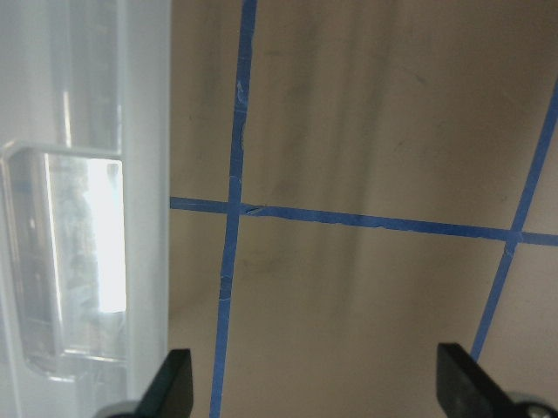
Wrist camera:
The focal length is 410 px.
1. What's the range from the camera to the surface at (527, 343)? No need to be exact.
Approx. 38 centimetres.
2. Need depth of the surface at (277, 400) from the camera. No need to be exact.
Approx. 39 centimetres.
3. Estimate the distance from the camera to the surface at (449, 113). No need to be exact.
Approx. 31 centimetres.
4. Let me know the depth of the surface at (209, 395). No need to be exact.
Approx. 38 centimetres.
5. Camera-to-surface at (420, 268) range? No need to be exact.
Approx. 35 centimetres.
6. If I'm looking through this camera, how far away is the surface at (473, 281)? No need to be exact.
Approx. 35 centimetres.
